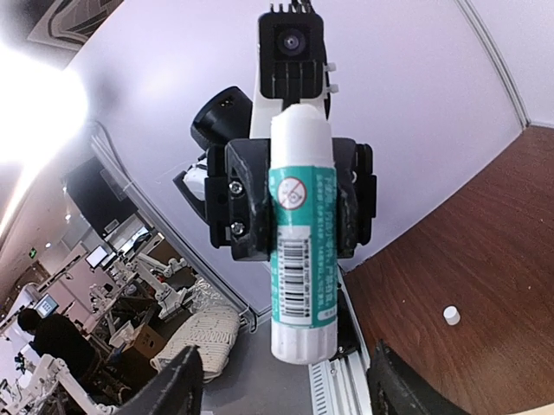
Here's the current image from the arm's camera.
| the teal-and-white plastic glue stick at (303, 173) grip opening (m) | 0.019 |
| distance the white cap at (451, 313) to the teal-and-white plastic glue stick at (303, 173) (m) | 0.444 |
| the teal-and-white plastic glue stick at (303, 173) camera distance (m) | 0.088 |
